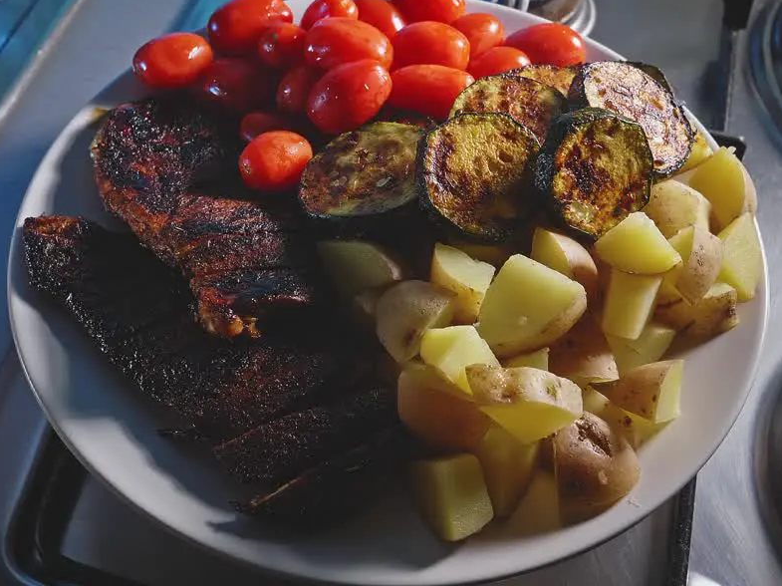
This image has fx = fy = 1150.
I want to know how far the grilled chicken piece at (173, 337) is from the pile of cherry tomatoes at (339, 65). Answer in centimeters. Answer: 14.3 centimetres
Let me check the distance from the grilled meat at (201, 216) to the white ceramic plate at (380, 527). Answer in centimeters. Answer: 13.6 centimetres
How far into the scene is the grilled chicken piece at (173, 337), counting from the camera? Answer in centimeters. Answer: 41.3 centimetres
